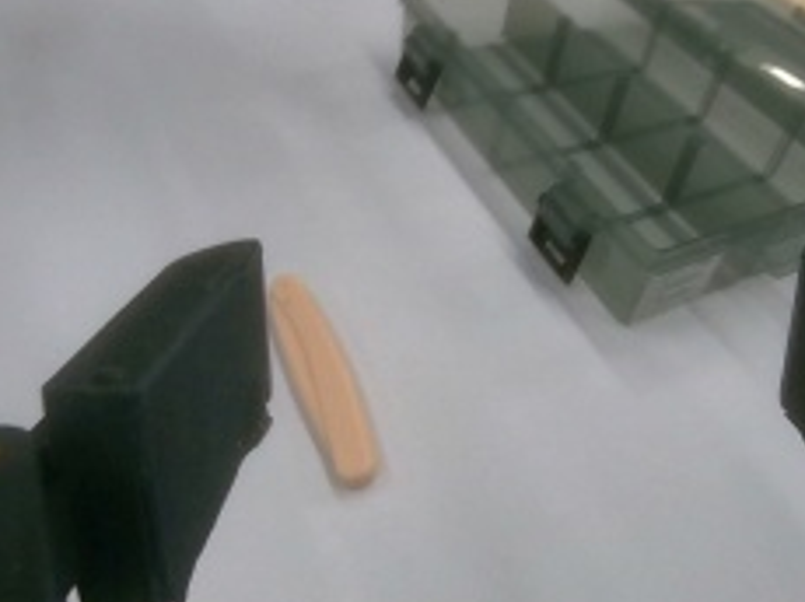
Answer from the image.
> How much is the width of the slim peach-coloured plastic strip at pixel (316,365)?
0.7 inches.
